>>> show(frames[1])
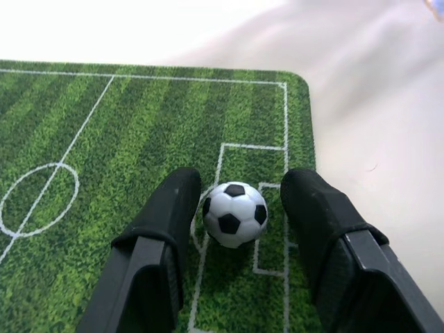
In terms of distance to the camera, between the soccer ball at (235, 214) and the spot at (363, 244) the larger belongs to the soccer ball at (235, 214).
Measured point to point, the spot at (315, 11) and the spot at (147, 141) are 18 centimeters apart.
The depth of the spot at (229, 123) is 14 centimeters.
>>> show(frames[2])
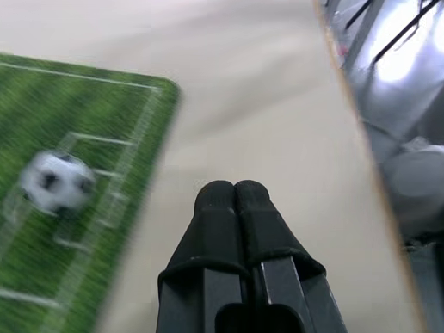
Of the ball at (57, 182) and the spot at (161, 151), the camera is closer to the ball at (57, 182).
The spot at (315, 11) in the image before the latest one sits 21 centimeters from the camera.
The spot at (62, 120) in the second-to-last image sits 15 centimeters from the camera.
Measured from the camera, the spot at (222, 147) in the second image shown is 17 centimeters away.
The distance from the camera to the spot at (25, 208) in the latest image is 13 centimeters.
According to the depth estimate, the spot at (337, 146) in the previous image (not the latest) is 13 centimeters from the camera.
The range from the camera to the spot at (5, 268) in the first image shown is 10 centimeters.
